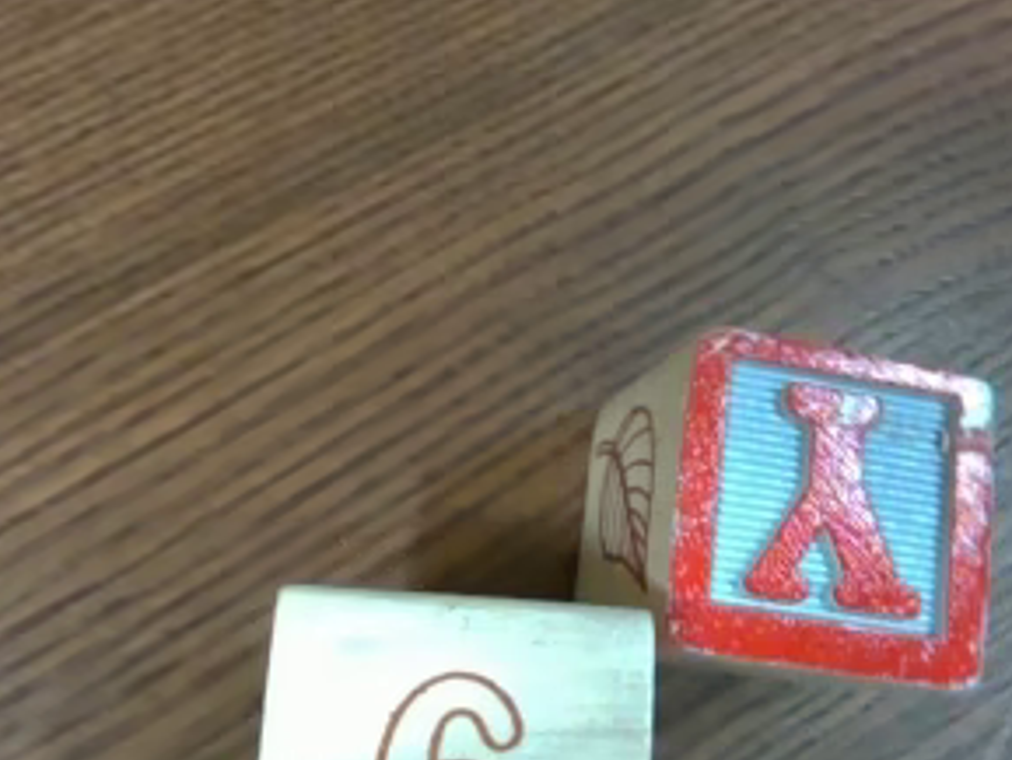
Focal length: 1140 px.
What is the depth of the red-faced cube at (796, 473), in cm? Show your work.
Actual size ≈ 3.0 cm
Edges: (773, 667), (813, 344)
Size in pixels = sqrt((813 - 773)^2 + (667 - 344)^2) = 325 px
Distance = focal length * actual size / size in pixels = 1140 * 3.0 / 325 = 10.5 cm
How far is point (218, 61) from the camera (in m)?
0.133
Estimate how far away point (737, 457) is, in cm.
10.2
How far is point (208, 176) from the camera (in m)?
0.131
